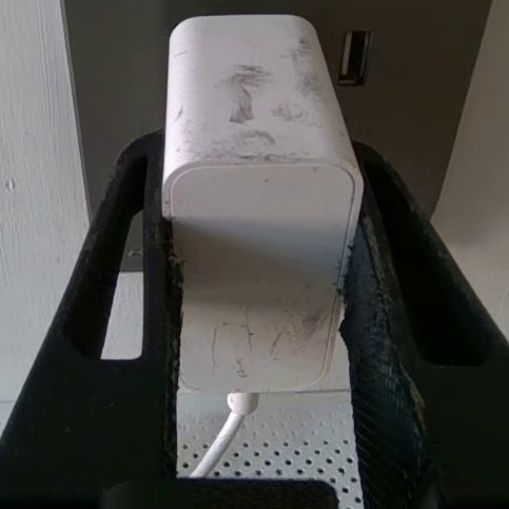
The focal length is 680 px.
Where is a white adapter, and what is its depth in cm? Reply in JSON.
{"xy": [260, 188], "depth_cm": 10.5}
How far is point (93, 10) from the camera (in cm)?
14.4
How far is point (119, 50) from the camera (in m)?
0.149
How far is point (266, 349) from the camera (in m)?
0.125
